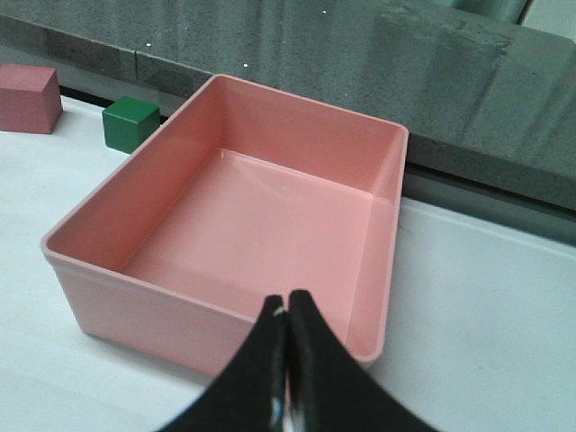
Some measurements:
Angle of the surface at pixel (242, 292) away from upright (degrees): 89°
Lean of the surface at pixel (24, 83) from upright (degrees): 87°
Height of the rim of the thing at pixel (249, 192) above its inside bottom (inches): 3.8 in
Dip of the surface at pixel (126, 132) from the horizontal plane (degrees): 89°
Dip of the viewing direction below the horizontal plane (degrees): 41°
